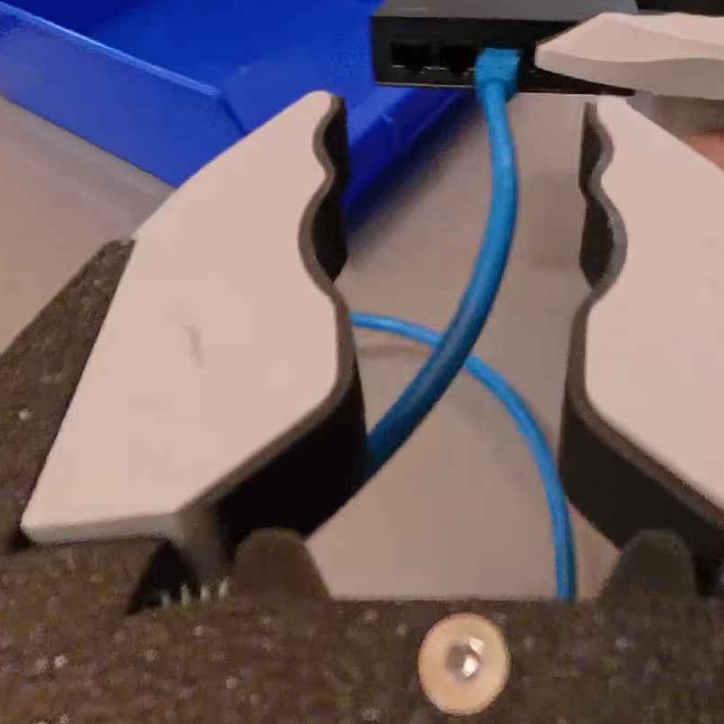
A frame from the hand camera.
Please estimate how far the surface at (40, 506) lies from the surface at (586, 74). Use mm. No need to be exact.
171 millimetres
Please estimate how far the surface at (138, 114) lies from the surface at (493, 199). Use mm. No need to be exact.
235 millimetres
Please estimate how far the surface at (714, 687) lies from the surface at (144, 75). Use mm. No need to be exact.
288 millimetres
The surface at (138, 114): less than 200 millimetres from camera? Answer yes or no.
No
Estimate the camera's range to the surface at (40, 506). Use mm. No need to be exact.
73 millimetres
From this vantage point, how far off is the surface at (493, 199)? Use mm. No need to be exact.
147 millimetres
